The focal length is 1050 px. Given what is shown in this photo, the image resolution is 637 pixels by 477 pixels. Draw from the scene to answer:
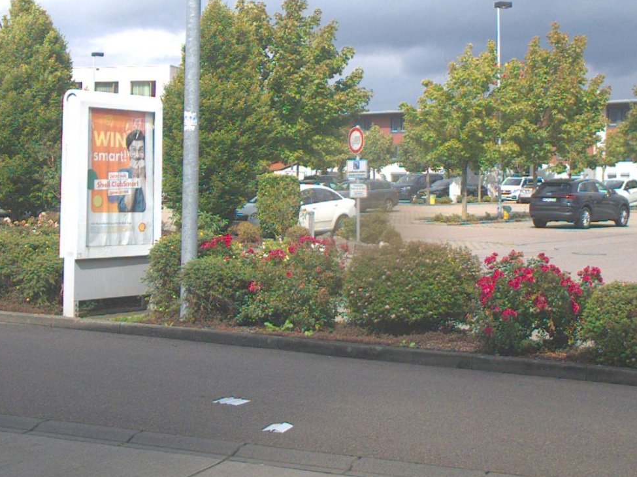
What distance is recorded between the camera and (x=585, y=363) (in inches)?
355

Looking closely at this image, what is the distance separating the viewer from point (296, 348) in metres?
10.3

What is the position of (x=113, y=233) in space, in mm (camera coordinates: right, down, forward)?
(-2588, -62, 13222)

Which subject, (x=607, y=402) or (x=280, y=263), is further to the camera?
(x=280, y=263)

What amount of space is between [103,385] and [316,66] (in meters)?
23.9

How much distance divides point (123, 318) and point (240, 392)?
446 centimetres

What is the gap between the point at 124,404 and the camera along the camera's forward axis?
7694 millimetres

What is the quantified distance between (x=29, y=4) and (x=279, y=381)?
2747cm

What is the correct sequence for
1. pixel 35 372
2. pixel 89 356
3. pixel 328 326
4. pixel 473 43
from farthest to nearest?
pixel 473 43
pixel 328 326
pixel 89 356
pixel 35 372

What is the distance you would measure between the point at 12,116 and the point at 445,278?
23807 millimetres

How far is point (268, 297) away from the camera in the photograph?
11628 mm

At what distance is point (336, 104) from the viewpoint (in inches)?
1198

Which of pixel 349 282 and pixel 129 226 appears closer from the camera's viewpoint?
pixel 349 282

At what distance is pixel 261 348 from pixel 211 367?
1.22 metres

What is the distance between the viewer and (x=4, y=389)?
8.20 m

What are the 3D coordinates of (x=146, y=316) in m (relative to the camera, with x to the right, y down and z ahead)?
(-2.00, 0.87, 12.22)

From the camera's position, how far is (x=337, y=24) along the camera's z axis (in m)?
31.8

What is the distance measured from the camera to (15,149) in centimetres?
3155

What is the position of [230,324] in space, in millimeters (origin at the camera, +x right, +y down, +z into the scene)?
(-964, 899, 11561)

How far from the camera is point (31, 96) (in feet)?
104

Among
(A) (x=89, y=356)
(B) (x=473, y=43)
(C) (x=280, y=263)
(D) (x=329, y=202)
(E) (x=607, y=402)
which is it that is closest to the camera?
(E) (x=607, y=402)

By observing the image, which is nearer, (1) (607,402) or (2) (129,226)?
(1) (607,402)

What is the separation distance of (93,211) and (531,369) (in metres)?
6.11
